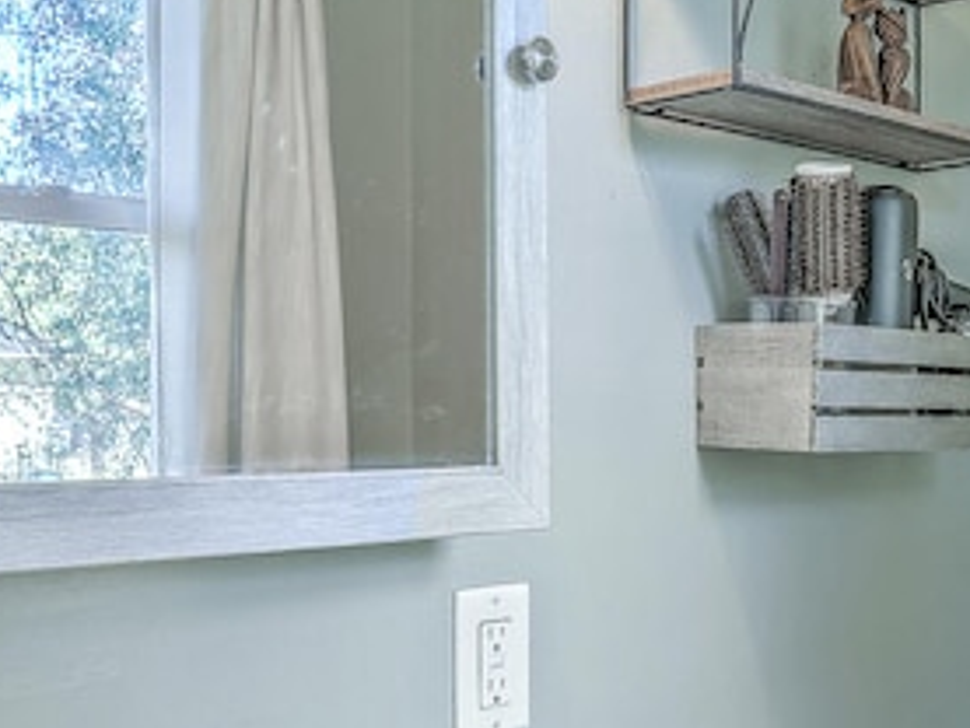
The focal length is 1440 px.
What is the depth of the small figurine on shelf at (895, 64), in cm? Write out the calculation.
Endpoints: (890, 2), (901, 111)
Physical size ≈ 11.4 cm
Apparent size = sqrt((901 - 890)^2 + (111 - 2)^2) = 110 px
Depth = focal length * physical size / apparent size = 1440 * 11.4 / 110 = 149.2 cm
